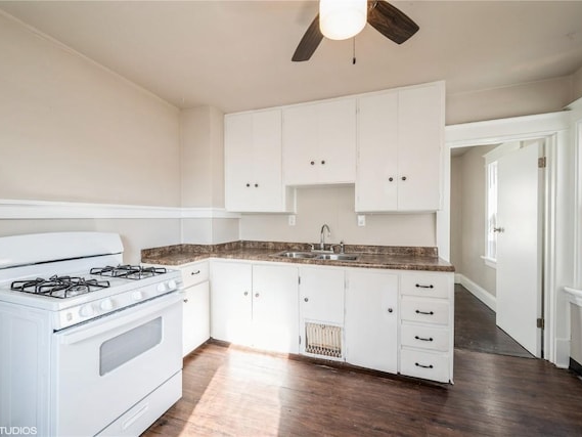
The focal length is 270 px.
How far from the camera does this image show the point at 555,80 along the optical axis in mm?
2382

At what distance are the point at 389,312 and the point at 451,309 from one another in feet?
1.42

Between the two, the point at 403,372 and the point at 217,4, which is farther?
the point at 403,372

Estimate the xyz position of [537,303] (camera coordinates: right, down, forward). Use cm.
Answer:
(218, 75, 250)

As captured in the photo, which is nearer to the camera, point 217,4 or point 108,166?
point 217,4

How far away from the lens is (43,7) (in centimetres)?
148

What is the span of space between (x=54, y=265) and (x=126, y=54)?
151 centimetres

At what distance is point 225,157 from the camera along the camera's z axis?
3.04 m

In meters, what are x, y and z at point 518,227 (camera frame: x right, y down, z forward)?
(2.22, 0.09, 2.76)

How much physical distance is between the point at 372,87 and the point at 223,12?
141cm

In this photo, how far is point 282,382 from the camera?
6.78ft

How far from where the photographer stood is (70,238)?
1.73 meters

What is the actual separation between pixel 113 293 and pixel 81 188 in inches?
39.6

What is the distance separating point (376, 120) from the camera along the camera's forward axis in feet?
8.19

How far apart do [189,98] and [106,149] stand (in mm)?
954

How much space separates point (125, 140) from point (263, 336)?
6.90 feet

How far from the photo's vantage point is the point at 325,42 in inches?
72.0

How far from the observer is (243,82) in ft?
7.69

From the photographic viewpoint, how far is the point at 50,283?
4.48ft

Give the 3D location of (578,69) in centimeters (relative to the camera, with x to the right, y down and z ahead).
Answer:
(227, -118, 224)

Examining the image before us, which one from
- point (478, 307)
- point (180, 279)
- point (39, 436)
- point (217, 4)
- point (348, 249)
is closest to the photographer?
point (39, 436)

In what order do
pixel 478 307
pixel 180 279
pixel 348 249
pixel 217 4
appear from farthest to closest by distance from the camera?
1. pixel 478 307
2. pixel 348 249
3. pixel 180 279
4. pixel 217 4

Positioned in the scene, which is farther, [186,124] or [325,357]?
[186,124]
